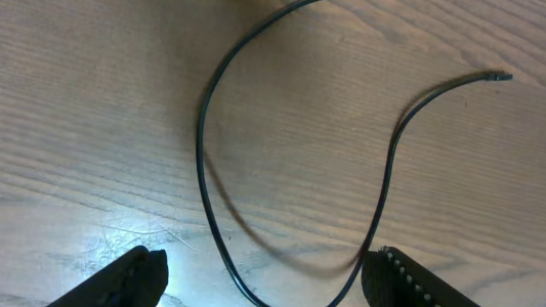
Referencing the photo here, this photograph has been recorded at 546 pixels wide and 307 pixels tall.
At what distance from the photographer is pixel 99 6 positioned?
234 millimetres

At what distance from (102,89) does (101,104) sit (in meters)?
0.01

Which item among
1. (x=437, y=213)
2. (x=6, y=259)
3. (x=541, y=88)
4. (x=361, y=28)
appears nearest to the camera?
(x=6, y=259)

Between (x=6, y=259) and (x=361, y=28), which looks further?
(x=361, y=28)

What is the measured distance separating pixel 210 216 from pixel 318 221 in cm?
8.8

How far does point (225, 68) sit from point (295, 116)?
0.07 m

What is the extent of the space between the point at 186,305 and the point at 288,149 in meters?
0.14

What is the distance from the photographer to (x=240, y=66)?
259mm

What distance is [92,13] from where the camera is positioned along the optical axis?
0.23m

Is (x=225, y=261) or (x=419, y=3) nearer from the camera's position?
(x=225, y=261)

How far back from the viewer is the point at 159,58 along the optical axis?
24.5cm

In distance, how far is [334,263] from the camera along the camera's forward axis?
0.925 feet

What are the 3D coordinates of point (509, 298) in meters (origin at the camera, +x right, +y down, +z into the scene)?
(0.230, 0.141, 0.327)

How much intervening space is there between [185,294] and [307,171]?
0.441 feet

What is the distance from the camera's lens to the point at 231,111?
0.26 m

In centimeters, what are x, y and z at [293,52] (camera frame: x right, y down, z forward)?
(1.7, -8.2, 27.0)

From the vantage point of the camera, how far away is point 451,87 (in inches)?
12.09

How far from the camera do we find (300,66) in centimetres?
27.1

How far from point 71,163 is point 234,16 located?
0.532 ft

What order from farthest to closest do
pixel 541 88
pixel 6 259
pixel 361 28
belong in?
pixel 541 88
pixel 361 28
pixel 6 259

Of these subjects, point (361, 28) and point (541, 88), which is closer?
point (361, 28)

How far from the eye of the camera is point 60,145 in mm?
230

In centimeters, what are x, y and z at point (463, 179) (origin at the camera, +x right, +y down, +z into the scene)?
(17.7, 2.4, 31.2)
